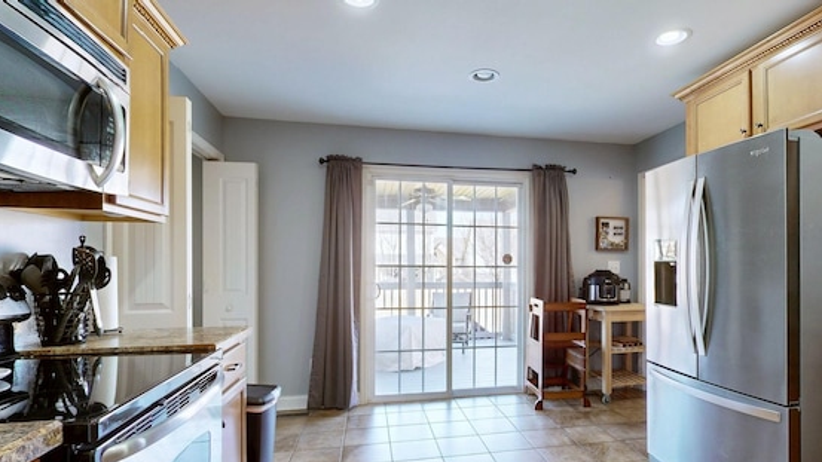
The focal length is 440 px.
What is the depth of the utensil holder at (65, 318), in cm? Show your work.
Edge pixels: (33, 303), (90, 303)
True size ≈ 22.4 cm
Apparent size = 90 - 33 = 57 px
Depth = focal length · true size / apparent size = 440 · 22.4 / 57 = 172.9 cm
